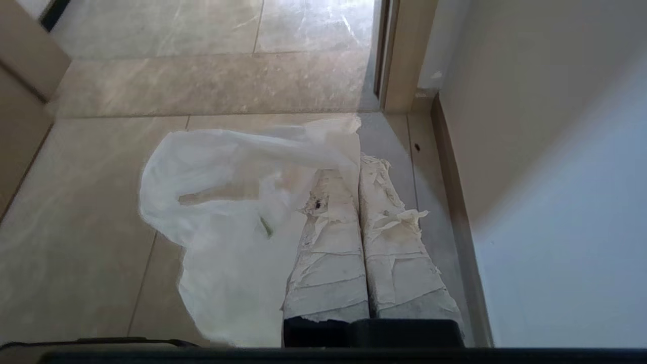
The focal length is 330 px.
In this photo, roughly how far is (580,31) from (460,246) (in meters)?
0.453

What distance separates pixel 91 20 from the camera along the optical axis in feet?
3.895

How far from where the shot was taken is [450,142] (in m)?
0.762

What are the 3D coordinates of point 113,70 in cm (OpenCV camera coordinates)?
(-68.3, -37.3, 104.9)

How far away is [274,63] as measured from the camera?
1019 millimetres

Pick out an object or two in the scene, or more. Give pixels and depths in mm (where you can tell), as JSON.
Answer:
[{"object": "floor tiles", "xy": [91, 228], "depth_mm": 781}, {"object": "trash bag", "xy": [222, 212]}]

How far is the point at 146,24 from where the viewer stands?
115.7cm

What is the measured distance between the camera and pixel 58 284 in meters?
0.719

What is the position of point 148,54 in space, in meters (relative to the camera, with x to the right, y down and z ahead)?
(-0.585, -0.434, 1.075)

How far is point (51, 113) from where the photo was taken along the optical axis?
38.34 inches

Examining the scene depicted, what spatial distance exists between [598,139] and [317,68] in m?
0.798

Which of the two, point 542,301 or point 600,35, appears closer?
point 600,35

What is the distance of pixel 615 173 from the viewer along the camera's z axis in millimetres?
308

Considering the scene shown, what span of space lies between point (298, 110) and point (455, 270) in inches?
22.55

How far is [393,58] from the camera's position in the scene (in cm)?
73.8

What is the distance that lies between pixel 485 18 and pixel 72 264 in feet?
3.275

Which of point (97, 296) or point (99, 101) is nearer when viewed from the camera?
point (97, 296)

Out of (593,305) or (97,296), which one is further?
(97,296)
